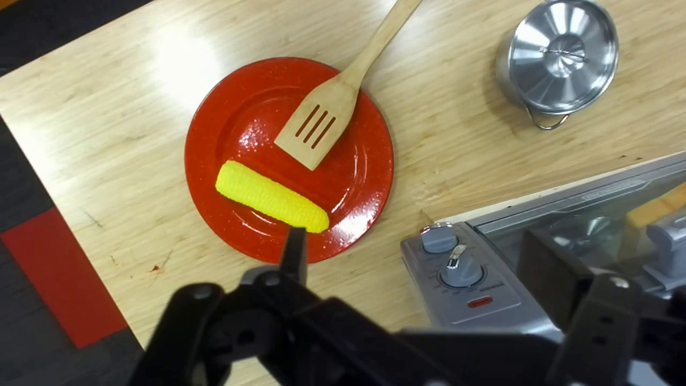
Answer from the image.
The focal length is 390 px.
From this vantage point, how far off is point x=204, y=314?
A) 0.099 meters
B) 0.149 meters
A
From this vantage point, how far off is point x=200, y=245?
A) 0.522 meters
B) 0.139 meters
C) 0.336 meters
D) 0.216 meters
A
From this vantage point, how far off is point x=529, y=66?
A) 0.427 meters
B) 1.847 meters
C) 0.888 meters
A
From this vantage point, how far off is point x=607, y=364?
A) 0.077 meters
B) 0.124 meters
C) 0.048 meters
A
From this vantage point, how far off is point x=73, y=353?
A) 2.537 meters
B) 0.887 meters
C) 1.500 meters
C
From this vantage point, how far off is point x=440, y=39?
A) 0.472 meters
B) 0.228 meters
A
